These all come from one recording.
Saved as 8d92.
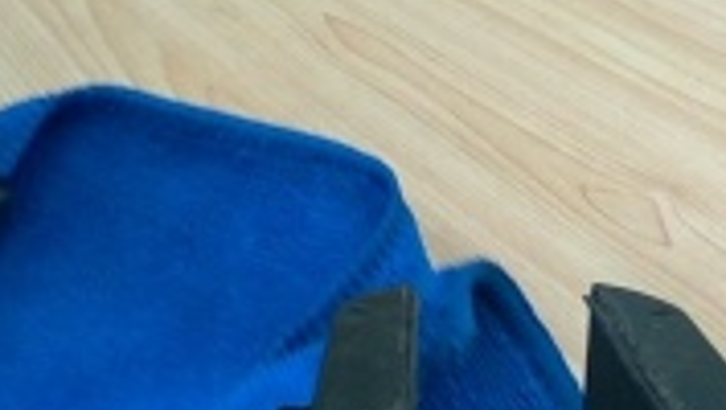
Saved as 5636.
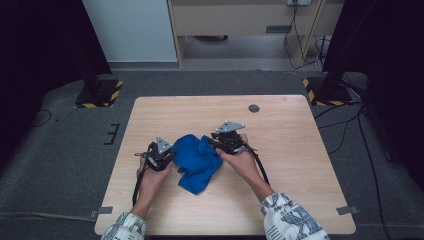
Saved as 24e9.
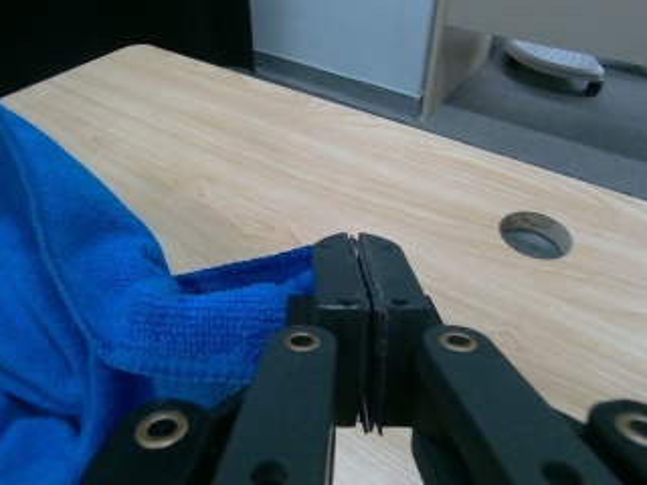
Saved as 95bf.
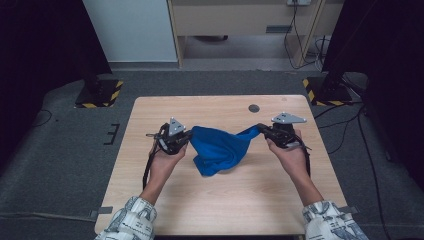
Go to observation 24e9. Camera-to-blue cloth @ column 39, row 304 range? 18.5 centimeters
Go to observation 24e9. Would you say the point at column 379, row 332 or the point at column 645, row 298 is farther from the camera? the point at column 645, row 298
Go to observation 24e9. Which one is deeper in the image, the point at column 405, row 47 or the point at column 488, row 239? the point at column 405, row 47
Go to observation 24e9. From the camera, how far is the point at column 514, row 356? 24.9 centimeters
